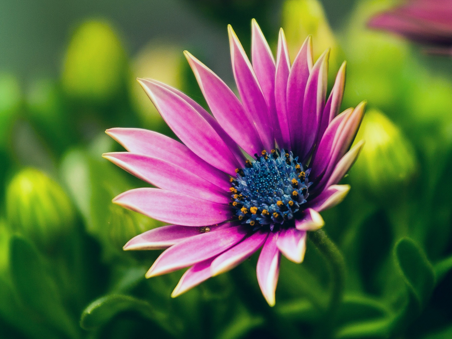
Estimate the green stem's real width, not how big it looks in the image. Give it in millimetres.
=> 3 mm
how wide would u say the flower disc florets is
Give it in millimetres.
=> 14 mm
